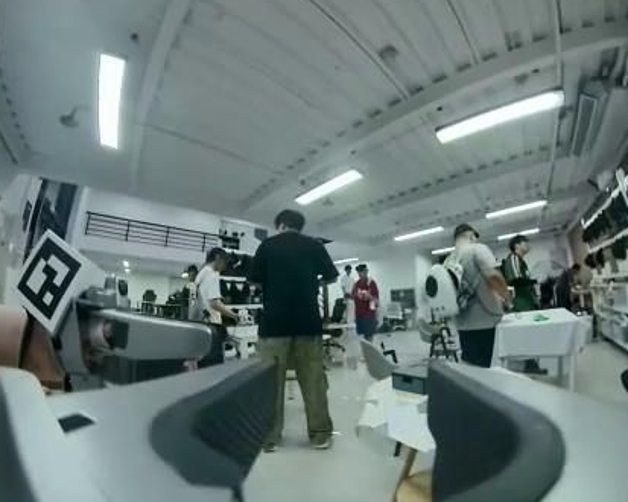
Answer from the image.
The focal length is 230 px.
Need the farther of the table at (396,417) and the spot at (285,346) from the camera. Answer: the spot at (285,346)
